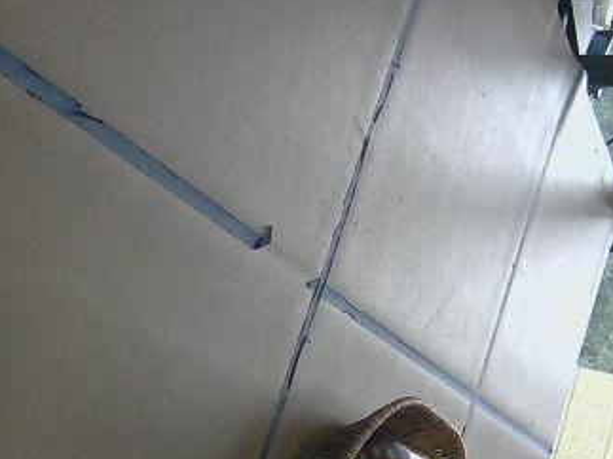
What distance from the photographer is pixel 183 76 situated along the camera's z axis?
18.31 inches

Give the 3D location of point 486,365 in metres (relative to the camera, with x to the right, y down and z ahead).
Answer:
(0.195, 0.148, 0.977)

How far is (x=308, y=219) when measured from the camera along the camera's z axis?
59.9 centimetres

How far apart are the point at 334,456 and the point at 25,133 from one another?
348mm

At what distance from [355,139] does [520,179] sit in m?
0.38

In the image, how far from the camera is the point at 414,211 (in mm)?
746

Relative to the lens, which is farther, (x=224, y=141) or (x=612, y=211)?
(x=612, y=211)

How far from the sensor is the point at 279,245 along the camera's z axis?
1.881 ft

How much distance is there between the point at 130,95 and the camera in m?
0.43

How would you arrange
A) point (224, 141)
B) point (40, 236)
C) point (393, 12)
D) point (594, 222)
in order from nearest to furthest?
point (40, 236) < point (224, 141) < point (393, 12) < point (594, 222)

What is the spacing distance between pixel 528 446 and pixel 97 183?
910 millimetres

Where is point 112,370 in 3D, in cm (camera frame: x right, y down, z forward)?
(-10.1, 7.4, 45.0)

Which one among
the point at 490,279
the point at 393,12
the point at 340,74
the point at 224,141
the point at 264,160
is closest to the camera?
the point at 224,141

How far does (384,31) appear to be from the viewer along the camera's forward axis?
0.65 metres

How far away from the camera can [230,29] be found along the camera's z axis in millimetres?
494

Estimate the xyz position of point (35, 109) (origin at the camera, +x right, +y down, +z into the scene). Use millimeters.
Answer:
(-118, -53, 381)

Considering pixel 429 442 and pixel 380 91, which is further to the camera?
pixel 429 442

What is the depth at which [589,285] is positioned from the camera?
51.55 inches

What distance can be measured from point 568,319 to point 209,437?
81.6 centimetres

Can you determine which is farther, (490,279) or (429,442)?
(490,279)

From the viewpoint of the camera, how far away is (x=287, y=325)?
0.60 m

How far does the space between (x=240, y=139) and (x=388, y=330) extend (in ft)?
0.92

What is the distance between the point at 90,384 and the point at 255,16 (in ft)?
0.75
